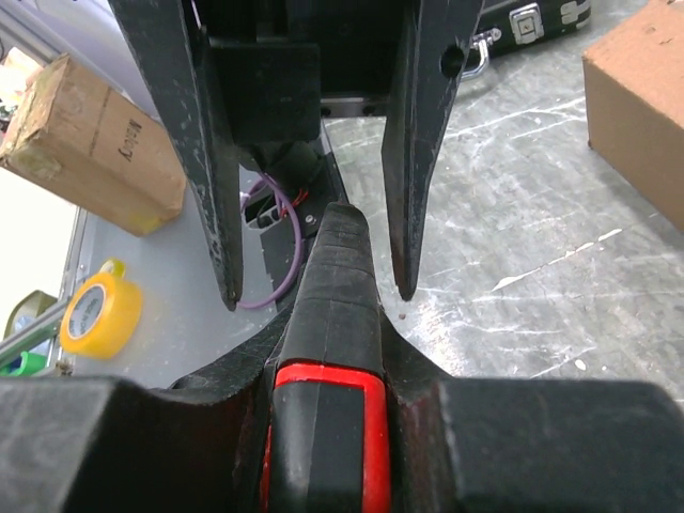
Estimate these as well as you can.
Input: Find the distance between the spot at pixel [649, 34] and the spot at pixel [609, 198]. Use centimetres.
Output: Taking depth into account, the spot at pixel [649, 34] and the spot at pixel [609, 198] are 12.5 cm apart.
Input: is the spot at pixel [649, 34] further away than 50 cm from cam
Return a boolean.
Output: False
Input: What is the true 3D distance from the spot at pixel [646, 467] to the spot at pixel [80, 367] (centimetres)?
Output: Straight-line distance, the spot at pixel [646, 467] to the spot at pixel [80, 367]: 76.1 cm.
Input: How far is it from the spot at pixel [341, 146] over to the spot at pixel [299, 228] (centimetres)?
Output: The vector from the spot at pixel [341, 146] to the spot at pixel [299, 228] has a length of 13.0 cm.
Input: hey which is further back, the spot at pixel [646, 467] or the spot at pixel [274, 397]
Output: When the spot at pixel [646, 467] and the spot at pixel [274, 397] are compared by camera distance, the farther is the spot at pixel [274, 397].
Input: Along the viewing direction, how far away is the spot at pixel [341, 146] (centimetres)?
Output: The range from the camera to the spot at pixel [341, 146] is 55.4 cm.
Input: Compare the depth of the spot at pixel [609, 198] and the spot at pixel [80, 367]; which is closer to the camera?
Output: Weighing the spot at pixel [609, 198] against the spot at pixel [80, 367] for camera distance, the nearer is the spot at pixel [609, 198].
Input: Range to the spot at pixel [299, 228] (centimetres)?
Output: Measured from the camera, the spot at pixel [299, 228] is 50.6 cm away.
